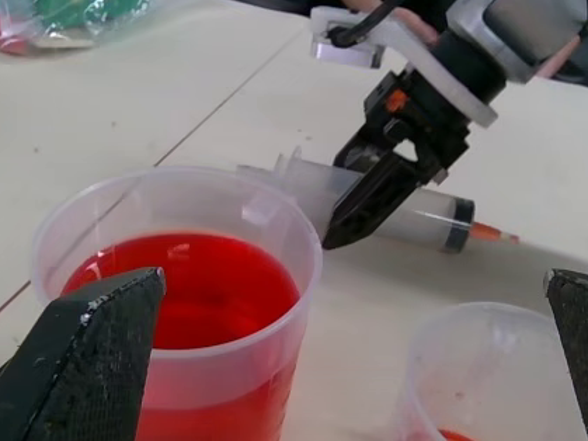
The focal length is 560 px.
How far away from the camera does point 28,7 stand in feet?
1.545

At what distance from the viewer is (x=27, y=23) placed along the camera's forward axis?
476 millimetres

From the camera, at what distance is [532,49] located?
0.866 ft

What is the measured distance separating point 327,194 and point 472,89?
9.4 cm

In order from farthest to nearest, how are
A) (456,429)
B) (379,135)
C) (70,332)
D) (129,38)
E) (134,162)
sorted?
(129,38) → (134,162) → (379,135) → (456,429) → (70,332)

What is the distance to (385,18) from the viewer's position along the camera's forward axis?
268 millimetres

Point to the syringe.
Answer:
[414, 211]

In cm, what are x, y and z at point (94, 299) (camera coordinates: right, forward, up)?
(-2.8, 7.6, -1.1)

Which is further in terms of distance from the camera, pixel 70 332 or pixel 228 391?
pixel 228 391

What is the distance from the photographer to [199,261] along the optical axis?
21.8 cm

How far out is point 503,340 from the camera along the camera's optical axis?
0.198m

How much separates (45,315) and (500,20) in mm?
251

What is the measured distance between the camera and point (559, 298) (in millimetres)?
94

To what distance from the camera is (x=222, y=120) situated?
0.443m

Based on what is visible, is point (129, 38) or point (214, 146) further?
point (129, 38)

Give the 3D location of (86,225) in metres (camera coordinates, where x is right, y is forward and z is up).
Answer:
(-0.072, 0.193, -0.002)

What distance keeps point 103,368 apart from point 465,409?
0.601 feet
